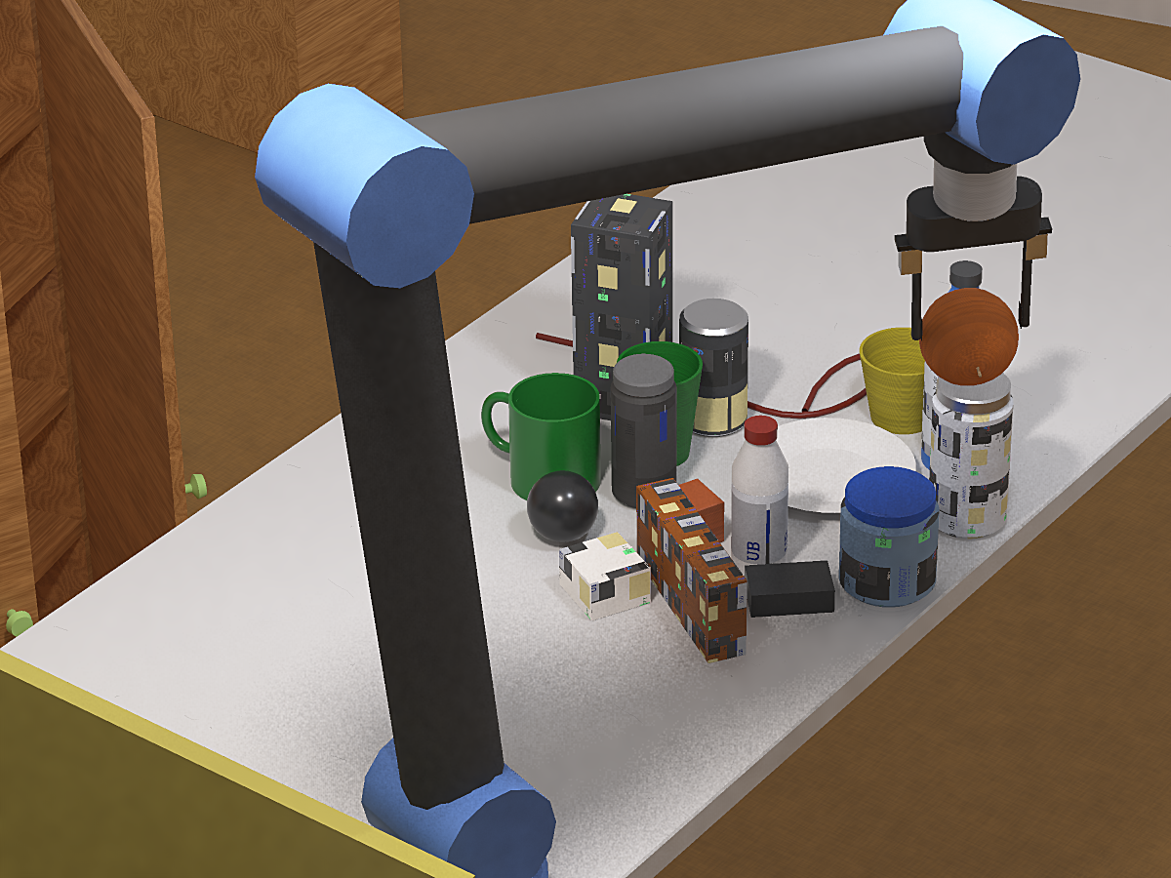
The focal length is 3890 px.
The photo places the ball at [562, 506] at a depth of 3.57 m.
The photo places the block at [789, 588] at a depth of 3.51 m.
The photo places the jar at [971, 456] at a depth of 3.56 m.
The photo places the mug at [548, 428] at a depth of 3.62 m.
